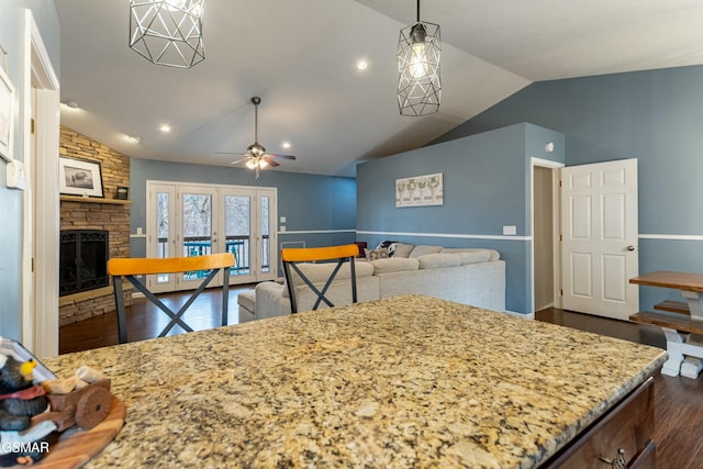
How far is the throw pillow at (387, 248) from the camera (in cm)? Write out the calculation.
Edge pixels: (375, 248), (396, 248)
Real size: about 36.4 cm
Apparent size = 396 - 375 = 21 px
Focal length: about 350 px
Depth = focal length * real size / apparent size = 350 * 36.4 / 21 = 606.7 cm
